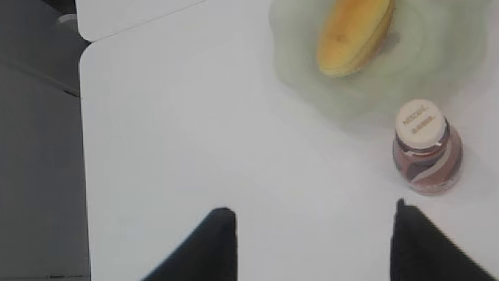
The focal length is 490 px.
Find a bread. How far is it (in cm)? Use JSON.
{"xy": [358, 22], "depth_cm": 47.1}
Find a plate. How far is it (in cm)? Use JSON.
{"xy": [434, 43], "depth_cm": 50.8}
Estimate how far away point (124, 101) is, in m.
0.603
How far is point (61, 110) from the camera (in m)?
1.161
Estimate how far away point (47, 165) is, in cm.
109.2
